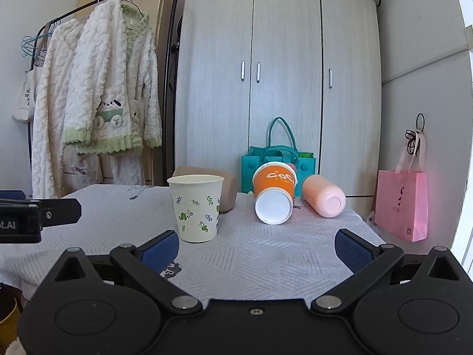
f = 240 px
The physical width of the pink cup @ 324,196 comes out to 5.7 centimetres.
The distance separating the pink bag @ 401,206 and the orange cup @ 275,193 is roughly 72.5 centimetres.
